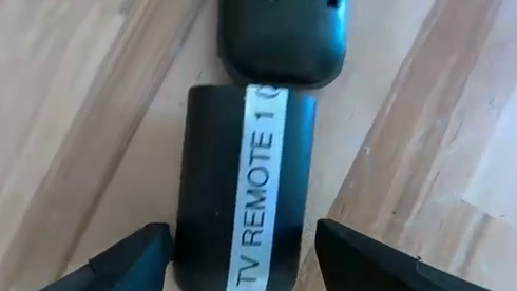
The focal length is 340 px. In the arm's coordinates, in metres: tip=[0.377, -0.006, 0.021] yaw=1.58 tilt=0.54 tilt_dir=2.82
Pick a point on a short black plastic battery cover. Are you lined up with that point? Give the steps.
Short black plastic battery cover: at (244, 191)
Where the gripper would land: (245, 237)
Gap right in the image: about -0.005 m
Gap up in the image: about 0.012 m
Image right, in the arm's axes = (cos(yaw), sin(yaw)) = (cos(1.58), sin(1.58)) = (-0.009, 1.000)
Image up, in the arm's axes = (-sin(yaw), cos(yaw)) = (-1.000, -0.009)
Move = gap right * image right + gap up * image up = -0.005 * (-0.009, 1.000) + 0.012 * (-1.000, -0.009) = (-0.012, -0.005) m
Target = tip + move = (0.377, -0.006) + (-0.012, -0.005) = (0.365, -0.011) m
Length of the move = sqrt((-0.012)^2 + (-0.005)^2) = 0.013 m
Lined up (within 0.02 m)? 0.013 < 0.02, so yes
